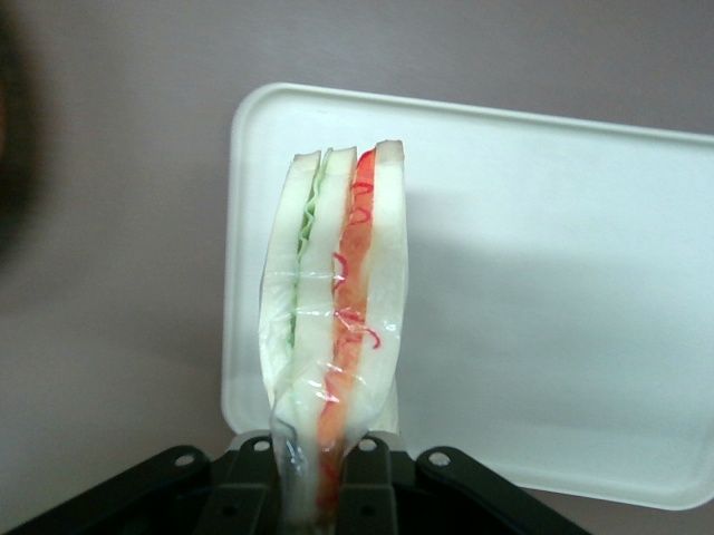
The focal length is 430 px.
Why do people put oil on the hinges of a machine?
Oil reduces friction so the hinges move smoothly and wear less.
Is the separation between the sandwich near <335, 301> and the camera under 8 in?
Yes
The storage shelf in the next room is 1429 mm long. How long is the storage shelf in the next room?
1429 mm
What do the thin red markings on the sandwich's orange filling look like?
Curly, squiggly lines
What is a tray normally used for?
It is used for carrying or serving food and other items.
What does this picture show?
A black gripper holds a wrapped sandwich over a white tray on a plain grey surface.
